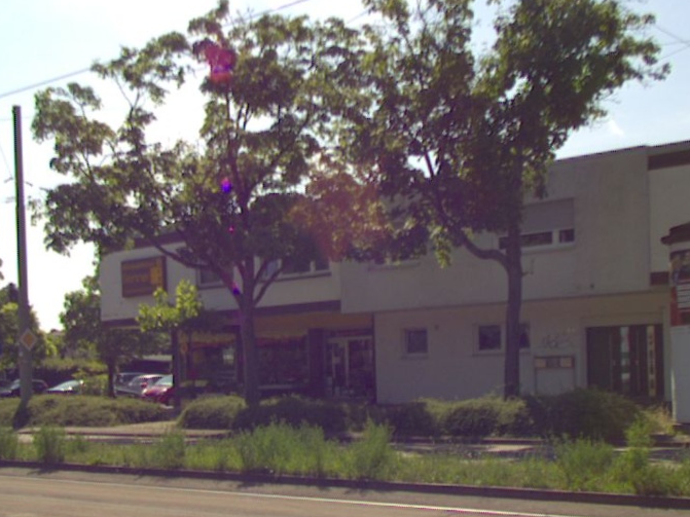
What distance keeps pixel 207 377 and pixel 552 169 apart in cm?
1694

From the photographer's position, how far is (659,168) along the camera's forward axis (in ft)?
93.8

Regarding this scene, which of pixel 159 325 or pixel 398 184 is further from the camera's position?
pixel 159 325

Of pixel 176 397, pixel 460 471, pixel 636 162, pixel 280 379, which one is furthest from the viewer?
pixel 176 397

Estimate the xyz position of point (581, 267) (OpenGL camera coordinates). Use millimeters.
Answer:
(6489, -330, -29516)

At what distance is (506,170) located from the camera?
2534 centimetres

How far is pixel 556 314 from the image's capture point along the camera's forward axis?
31.9 metres

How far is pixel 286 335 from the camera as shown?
38011 millimetres

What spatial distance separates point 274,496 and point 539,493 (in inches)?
127

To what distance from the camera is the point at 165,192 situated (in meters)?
26.6

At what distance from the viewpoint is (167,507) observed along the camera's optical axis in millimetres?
11620

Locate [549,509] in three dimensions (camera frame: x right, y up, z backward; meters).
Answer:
(2.10, -2.52, -10.62)

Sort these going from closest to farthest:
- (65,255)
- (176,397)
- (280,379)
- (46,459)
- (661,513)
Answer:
1. (661,513)
2. (46,459)
3. (65,255)
4. (280,379)
5. (176,397)

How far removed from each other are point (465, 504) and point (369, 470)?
1.76 metres

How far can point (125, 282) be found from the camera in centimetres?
4004

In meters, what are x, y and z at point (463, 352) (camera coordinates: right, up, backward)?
(3.79, -2.99, -33.70)

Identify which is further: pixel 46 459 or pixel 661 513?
pixel 46 459

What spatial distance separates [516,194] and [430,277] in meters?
9.77

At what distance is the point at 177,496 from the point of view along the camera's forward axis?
1260cm

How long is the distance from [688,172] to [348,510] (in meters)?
19.9

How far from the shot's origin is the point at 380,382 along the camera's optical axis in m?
35.4

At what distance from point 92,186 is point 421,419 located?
37.6ft

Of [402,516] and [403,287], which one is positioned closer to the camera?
[402,516]
